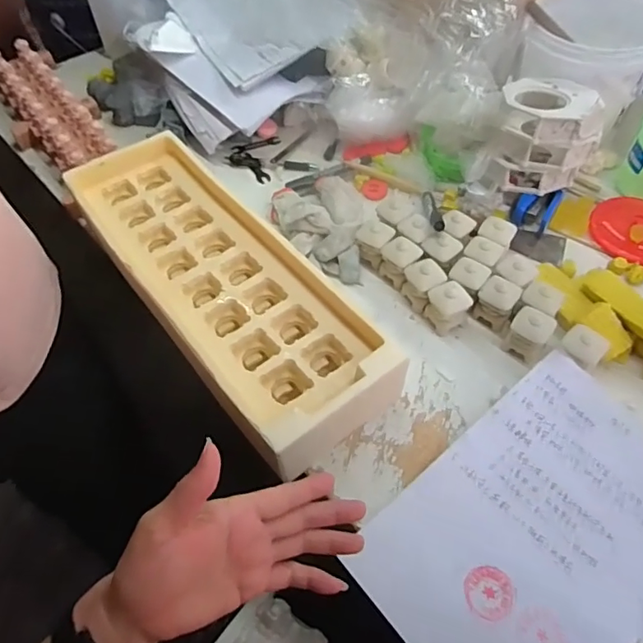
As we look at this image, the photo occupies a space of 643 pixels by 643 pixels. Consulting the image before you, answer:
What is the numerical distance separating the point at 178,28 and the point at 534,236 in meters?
0.630

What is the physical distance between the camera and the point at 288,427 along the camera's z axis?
444 mm

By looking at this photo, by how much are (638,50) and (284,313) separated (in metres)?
0.578

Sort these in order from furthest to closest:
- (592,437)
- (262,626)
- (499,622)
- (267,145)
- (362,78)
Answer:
(267,145), (362,78), (262,626), (592,437), (499,622)

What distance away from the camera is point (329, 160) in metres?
0.785

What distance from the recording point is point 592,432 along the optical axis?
19.33 inches

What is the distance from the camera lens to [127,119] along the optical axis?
81.8cm

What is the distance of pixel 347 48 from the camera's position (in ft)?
2.424

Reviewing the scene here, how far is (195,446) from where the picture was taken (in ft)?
2.777

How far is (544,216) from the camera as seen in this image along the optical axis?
0.671 m

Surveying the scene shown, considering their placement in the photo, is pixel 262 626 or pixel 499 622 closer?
pixel 499 622

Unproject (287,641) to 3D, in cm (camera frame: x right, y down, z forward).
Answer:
(-3.8, 35.7, 56.8)

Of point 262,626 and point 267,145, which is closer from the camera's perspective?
point 262,626

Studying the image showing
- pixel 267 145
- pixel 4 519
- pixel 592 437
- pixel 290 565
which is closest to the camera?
pixel 290 565

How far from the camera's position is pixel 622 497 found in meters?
0.466

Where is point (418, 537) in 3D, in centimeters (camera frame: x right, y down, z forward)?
(8.8, 19.7, 46.3)

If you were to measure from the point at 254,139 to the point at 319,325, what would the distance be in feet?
1.367

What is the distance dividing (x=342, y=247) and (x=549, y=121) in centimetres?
28.8

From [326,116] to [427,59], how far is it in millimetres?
166

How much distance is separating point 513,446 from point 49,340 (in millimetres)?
508

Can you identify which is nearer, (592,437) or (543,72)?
(592,437)

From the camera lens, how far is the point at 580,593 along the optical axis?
1.400 ft

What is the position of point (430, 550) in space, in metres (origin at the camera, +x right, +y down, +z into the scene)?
(0.098, 0.206, 0.456)
